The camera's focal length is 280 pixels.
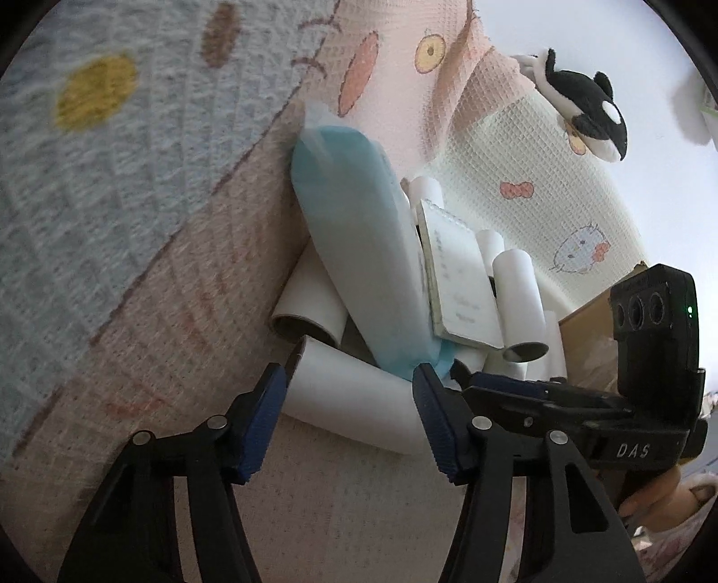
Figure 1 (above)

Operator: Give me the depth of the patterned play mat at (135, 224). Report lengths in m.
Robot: approx. 0.045 meters
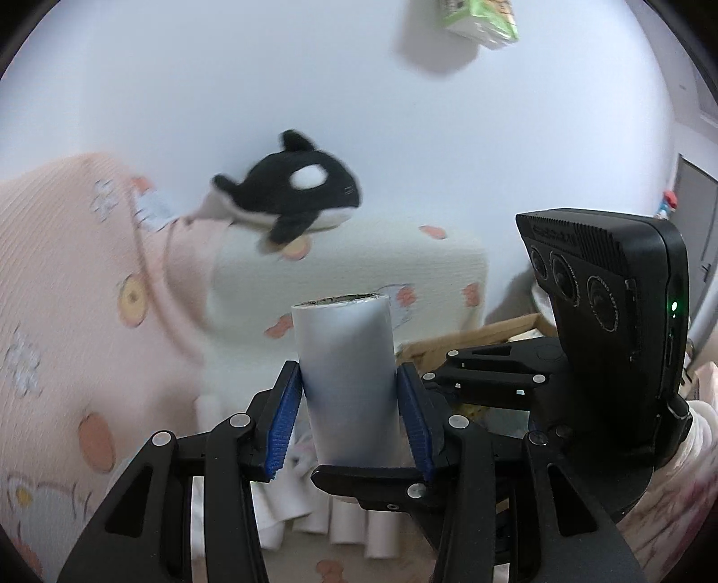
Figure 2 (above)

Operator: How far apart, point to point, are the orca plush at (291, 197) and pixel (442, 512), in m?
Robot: approx. 0.371 meters
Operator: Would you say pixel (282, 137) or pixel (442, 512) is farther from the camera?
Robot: pixel (282, 137)
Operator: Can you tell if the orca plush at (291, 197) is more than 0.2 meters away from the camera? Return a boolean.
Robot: true
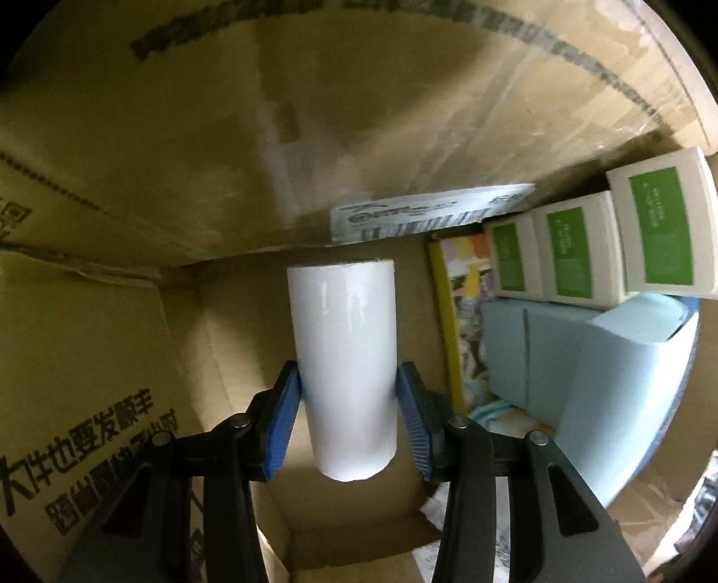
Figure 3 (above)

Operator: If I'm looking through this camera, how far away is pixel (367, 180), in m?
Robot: approx. 0.063 meters
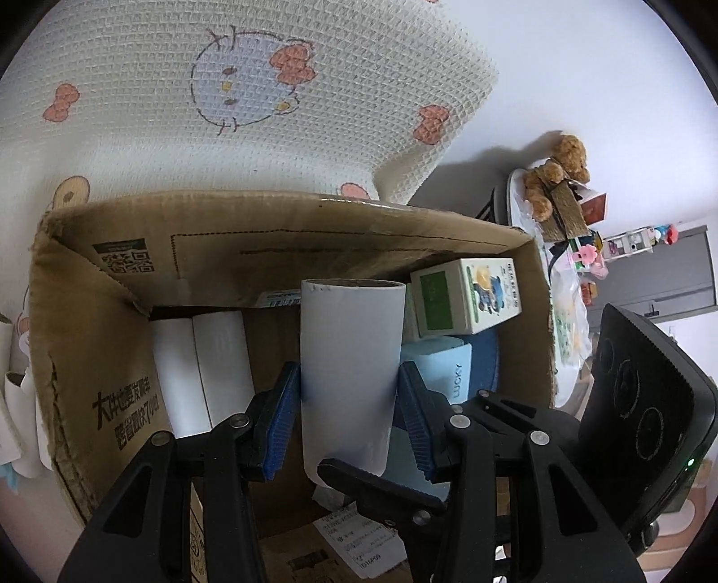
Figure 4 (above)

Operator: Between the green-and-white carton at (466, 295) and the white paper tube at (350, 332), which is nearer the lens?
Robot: the white paper tube
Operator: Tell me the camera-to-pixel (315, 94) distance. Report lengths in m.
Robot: approx. 0.203 meters
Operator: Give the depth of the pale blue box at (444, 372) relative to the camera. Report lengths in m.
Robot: approx. 0.169 meters
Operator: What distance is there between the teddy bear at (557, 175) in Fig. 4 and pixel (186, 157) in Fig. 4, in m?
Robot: approx. 0.692 meters
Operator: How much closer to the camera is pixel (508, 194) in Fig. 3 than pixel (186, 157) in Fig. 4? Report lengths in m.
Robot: 0.143 meters
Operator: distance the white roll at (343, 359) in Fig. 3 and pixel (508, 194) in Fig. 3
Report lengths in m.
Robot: approx. 0.087 meters
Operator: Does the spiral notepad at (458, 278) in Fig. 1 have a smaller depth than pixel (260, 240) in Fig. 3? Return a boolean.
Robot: false
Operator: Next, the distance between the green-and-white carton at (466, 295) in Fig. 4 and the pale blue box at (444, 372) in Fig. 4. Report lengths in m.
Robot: approx. 0.052 meters
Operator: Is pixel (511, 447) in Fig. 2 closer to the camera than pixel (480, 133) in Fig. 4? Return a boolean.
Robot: true
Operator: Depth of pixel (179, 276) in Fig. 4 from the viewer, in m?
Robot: approx. 0.104 meters
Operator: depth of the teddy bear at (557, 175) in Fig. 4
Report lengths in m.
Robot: approx. 0.452 meters
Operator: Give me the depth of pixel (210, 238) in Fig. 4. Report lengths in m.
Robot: approx. 0.085 meters
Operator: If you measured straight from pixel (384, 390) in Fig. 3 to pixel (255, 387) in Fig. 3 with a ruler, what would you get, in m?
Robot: approx. 0.099 meters
